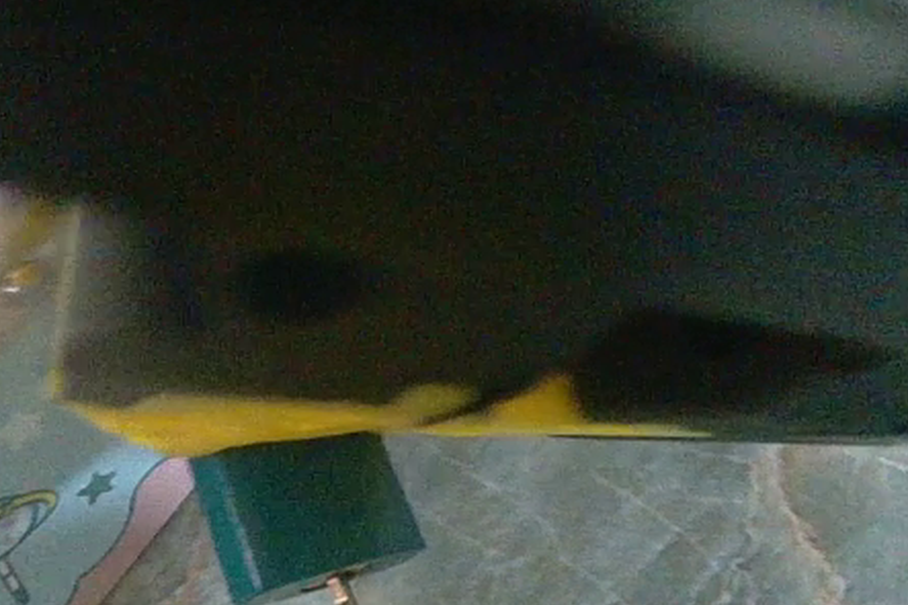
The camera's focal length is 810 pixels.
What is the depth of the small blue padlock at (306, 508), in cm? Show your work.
Physical size ≈ 2.1 cm
Opposite edges: (213, 537), (397, 480)
Size in the image = √((397 − 213)² + (537 − 480)²) = 193 px
Distance from the camera = focal length × physical size / size in the image = 810 × 2.1 / 193 = 8.8 cm
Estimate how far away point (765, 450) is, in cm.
12.8
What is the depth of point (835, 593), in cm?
11.8
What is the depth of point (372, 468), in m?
0.089
